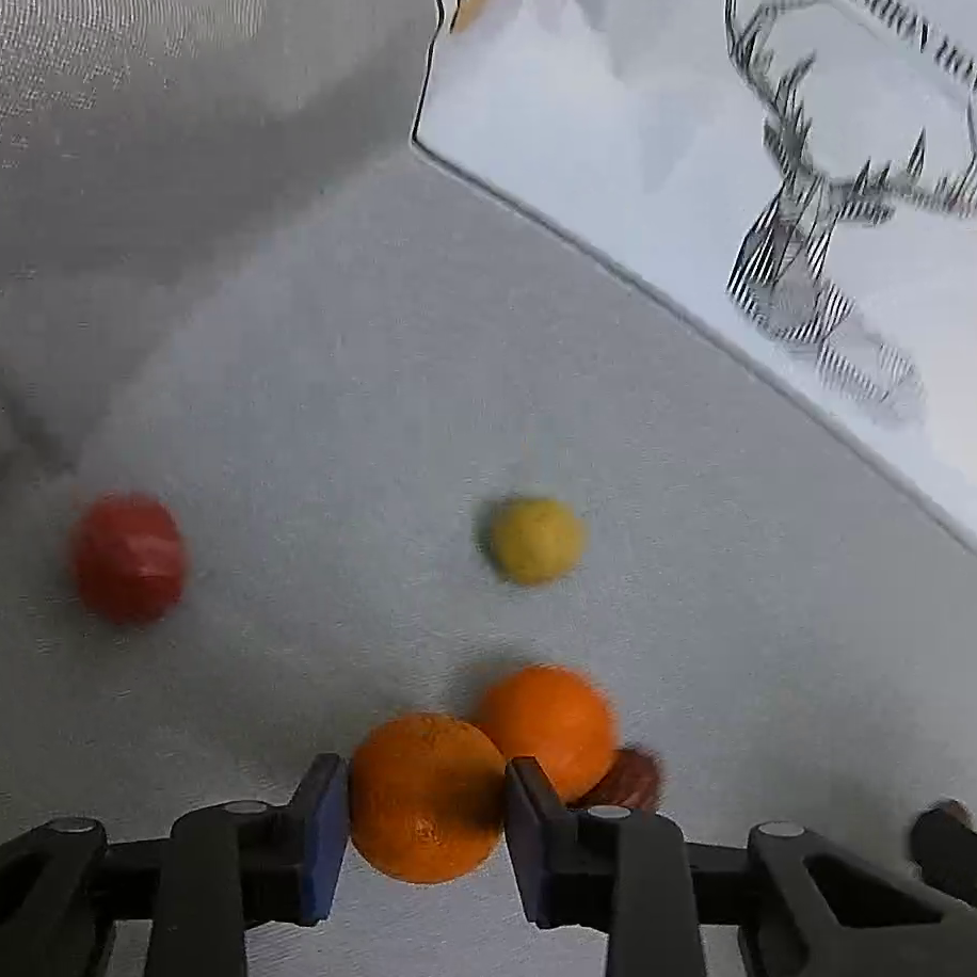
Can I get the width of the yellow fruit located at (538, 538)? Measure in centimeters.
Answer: 3.0 cm
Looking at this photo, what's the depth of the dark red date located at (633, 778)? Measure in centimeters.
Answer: 20.6 cm
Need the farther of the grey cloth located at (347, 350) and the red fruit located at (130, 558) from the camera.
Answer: the grey cloth
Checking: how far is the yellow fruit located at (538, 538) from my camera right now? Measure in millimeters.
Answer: 225 mm
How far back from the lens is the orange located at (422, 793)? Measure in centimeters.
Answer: 14.3 cm
